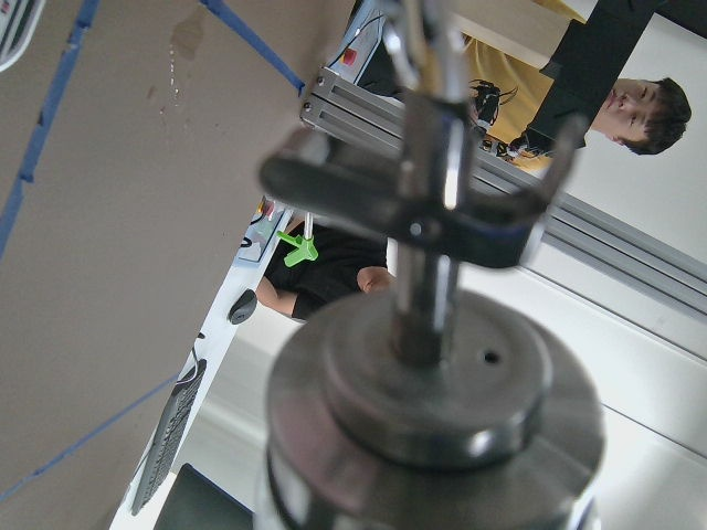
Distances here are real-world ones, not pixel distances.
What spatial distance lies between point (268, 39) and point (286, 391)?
38.4cm

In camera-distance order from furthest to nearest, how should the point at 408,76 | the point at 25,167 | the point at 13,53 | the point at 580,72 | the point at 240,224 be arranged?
the point at 580,72 → the point at 240,224 → the point at 25,167 → the point at 13,53 → the point at 408,76

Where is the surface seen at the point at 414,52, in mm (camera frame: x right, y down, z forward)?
(13, -45, 109)

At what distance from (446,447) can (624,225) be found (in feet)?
1.79

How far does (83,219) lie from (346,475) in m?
0.27

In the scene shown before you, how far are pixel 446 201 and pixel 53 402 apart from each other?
40.0 cm

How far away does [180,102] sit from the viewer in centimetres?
35.2

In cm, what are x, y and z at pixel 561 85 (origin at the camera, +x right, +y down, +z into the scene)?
(47.6, -40.9, 117.4)

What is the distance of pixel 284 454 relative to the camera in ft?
0.39

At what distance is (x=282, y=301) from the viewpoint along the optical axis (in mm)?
1945

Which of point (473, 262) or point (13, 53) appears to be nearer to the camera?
point (473, 262)

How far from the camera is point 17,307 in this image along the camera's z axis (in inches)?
11.66

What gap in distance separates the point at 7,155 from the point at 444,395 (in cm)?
23.0

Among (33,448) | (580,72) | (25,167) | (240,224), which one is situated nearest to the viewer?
(25,167)

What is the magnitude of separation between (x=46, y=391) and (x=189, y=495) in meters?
0.54

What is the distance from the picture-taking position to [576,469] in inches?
4.39

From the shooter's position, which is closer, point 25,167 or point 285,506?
point 285,506

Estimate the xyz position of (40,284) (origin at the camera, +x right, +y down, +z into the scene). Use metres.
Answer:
(-0.189, 0.013, 0.306)

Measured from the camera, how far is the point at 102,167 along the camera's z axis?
1.005 ft

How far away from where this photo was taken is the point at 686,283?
56.6 cm

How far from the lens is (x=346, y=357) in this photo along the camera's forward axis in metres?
0.13

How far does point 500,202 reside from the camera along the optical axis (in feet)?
0.38

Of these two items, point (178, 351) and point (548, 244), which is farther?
point (178, 351)
